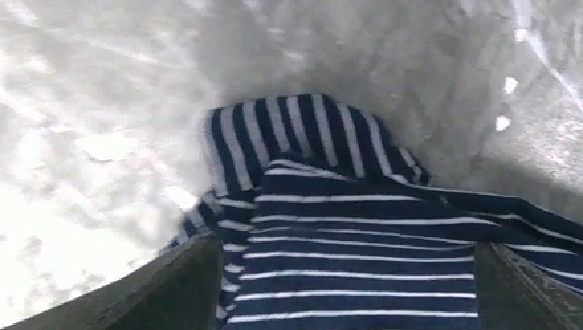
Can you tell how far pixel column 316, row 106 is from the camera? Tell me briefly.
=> Approximately 6.2 inches.
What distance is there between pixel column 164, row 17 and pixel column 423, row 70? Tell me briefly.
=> Around 2.7 inches, point to point.
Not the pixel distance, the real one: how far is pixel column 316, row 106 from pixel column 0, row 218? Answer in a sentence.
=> I'd say 4.3 inches.
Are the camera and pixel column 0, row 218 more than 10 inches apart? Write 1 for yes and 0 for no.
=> 0
